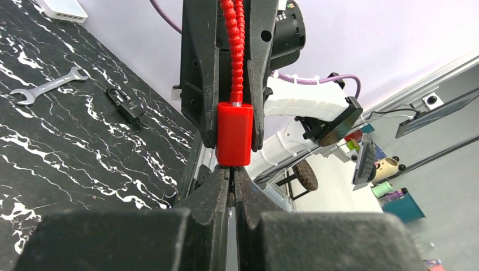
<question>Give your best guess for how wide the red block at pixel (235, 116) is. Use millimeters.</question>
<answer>17 mm</answer>
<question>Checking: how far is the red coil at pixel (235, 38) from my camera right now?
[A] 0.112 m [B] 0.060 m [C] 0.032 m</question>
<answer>A</answer>
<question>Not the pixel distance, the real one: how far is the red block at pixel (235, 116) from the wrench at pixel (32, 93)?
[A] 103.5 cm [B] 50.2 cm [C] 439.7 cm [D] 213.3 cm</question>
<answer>B</answer>
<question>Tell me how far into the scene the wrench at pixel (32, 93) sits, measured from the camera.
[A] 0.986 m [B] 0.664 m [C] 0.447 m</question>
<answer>C</answer>
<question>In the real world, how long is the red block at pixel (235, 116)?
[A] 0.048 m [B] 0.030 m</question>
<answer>B</answer>
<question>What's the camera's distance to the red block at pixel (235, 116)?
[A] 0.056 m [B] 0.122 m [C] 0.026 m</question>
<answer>B</answer>
